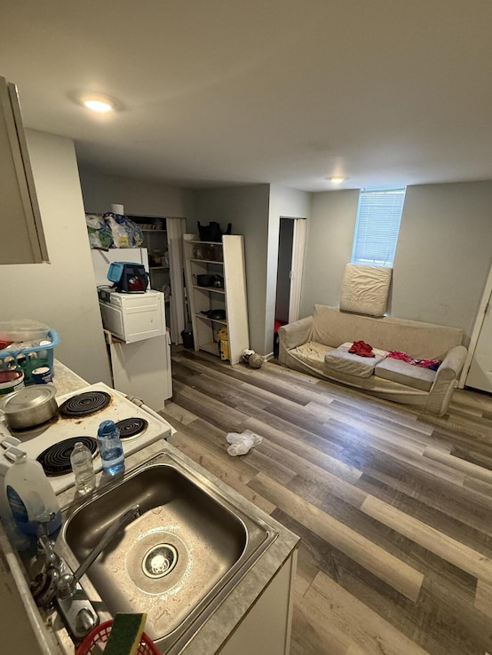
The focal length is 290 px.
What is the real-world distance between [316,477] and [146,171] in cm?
339

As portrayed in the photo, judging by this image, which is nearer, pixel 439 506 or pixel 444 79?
pixel 444 79

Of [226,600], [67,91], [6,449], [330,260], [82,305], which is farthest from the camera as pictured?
[330,260]

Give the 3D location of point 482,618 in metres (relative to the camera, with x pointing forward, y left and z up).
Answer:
(1.26, -1.16, -1.43)

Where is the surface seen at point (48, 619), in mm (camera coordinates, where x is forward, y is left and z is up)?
(634, 455, -678)

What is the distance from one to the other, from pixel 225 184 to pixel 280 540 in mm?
3874

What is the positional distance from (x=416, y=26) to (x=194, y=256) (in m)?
3.71

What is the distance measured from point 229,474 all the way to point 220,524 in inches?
49.0

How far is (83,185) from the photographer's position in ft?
10.8

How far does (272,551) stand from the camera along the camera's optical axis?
31.0 inches

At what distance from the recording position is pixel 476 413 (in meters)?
2.92

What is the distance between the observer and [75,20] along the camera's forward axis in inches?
38.4

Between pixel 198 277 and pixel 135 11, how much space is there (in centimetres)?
346

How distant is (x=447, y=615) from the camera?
4.18 ft

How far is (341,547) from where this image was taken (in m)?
1.59

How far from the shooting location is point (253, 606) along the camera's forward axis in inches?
27.2

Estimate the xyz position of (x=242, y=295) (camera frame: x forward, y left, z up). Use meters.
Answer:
(4.07, 0.04, 0.43)

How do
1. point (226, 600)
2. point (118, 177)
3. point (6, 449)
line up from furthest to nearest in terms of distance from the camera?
point (118, 177)
point (6, 449)
point (226, 600)

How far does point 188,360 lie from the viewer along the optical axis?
4.20 meters

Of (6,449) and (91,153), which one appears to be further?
(91,153)

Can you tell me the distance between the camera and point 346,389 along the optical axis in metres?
3.44

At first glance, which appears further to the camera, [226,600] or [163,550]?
[163,550]

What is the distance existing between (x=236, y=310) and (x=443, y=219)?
2711 mm
